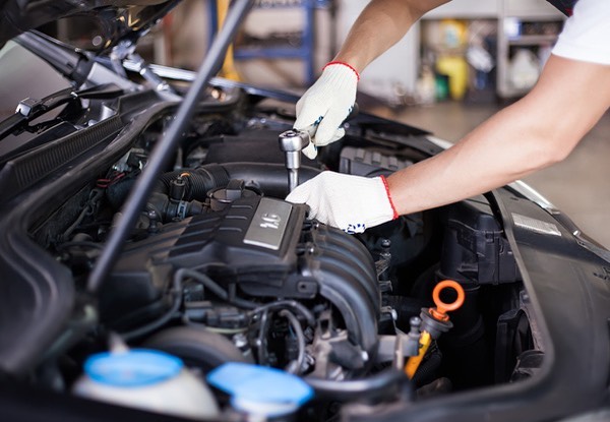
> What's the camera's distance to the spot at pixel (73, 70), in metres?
2.363 m
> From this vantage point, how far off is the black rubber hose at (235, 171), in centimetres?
203.2 cm
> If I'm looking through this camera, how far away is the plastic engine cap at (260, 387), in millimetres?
1336 mm
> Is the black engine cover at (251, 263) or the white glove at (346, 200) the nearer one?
the black engine cover
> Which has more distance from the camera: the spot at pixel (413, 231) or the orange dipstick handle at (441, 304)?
the spot at pixel (413, 231)
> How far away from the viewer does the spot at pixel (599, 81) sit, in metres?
1.687 m
